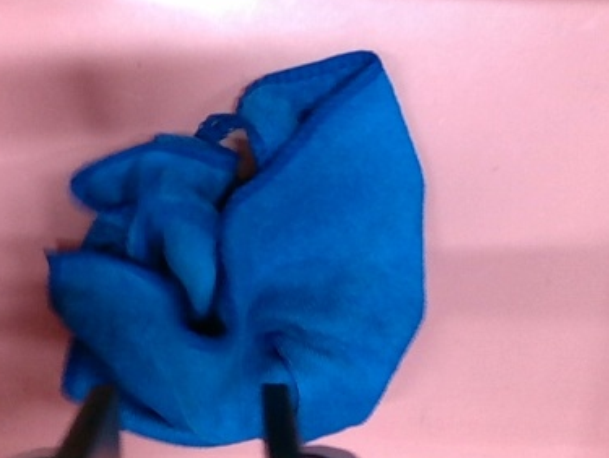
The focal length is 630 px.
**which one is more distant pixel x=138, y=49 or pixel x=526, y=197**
Pixel x=526, y=197

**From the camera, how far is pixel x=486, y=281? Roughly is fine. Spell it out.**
Twenty-seven centimetres

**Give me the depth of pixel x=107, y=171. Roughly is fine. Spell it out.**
Twenty-two centimetres

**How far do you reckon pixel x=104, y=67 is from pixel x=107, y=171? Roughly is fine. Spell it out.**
Four centimetres

